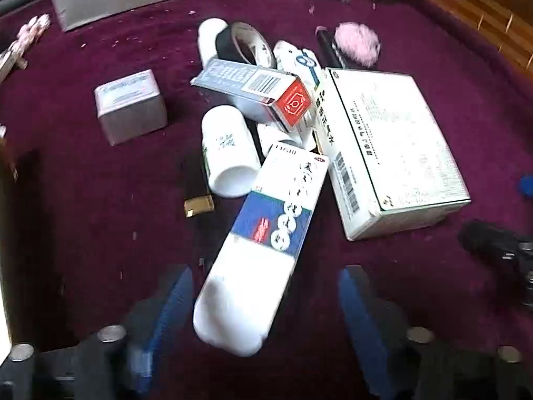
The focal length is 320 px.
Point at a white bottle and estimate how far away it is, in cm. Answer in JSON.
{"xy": [229, 152], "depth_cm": 19.3}
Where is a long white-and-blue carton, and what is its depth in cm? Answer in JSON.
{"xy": [263, 241], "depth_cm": 15.4}
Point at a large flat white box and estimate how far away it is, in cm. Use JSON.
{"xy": [390, 152], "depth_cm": 17.3}
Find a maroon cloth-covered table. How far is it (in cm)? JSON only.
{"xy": [100, 252], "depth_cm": 17.9}
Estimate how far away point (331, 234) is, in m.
0.196
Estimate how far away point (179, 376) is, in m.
0.143
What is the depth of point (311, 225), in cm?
19.9
